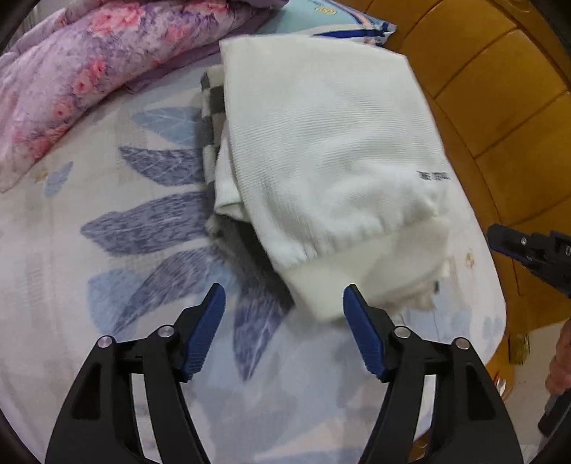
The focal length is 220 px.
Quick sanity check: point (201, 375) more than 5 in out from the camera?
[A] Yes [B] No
[A] Yes
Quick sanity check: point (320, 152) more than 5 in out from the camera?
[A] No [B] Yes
[B] Yes
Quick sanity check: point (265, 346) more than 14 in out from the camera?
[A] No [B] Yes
[A] No
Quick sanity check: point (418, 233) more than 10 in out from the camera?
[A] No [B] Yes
[A] No
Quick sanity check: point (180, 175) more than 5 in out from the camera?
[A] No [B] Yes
[B] Yes
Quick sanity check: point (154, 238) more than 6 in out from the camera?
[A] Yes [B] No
[A] Yes
